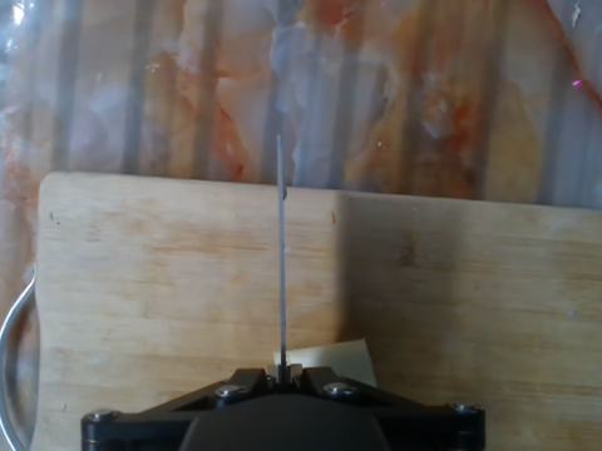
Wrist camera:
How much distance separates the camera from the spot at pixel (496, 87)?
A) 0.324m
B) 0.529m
A
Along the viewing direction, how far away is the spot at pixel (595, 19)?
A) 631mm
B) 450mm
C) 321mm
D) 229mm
C
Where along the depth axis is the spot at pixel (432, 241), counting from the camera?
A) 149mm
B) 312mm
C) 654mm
B
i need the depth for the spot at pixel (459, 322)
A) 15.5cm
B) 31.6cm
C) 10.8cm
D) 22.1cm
B
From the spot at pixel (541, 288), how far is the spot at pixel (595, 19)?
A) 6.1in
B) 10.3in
A
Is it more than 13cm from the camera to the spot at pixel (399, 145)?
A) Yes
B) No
A
